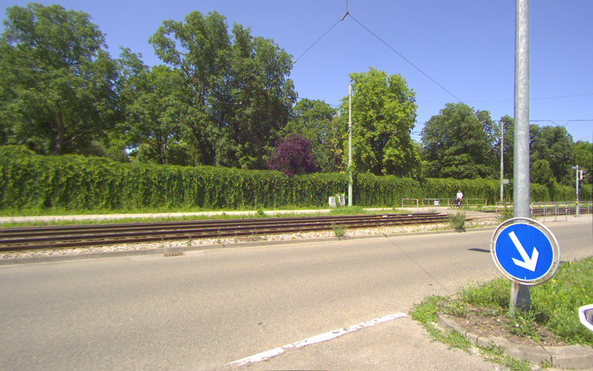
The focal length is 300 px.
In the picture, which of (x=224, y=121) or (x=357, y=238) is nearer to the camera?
(x=357, y=238)

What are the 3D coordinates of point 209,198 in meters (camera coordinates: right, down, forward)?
(-6.08, 0.67, 20.71)

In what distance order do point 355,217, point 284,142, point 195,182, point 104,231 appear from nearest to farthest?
point 104,231, point 355,217, point 195,182, point 284,142

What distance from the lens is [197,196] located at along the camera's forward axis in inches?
799

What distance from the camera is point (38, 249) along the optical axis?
7228 mm

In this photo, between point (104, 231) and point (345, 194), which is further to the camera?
point (345, 194)

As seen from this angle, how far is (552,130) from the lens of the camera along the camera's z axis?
2199 inches

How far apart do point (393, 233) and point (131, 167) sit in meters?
15.6

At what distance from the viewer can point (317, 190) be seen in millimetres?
25503

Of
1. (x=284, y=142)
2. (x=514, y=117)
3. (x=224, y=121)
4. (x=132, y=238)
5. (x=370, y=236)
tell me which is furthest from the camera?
(x=514, y=117)

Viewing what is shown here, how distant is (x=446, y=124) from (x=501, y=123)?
25.6 feet

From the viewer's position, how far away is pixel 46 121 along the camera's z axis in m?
23.9

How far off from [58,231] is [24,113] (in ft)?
43.6

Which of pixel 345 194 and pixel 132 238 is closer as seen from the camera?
pixel 132 238

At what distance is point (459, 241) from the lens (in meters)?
9.29

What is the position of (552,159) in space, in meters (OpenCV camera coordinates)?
(45.07, -4.87, 53.99)

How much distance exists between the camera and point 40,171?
16052mm

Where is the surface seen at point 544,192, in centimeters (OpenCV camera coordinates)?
(3887, 77, 4817)

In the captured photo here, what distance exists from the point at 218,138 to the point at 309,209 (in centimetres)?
1062

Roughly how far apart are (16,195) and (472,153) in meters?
47.9

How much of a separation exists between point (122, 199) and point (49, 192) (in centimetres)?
338

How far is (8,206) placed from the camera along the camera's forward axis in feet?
50.4

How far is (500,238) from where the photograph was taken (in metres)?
3.53
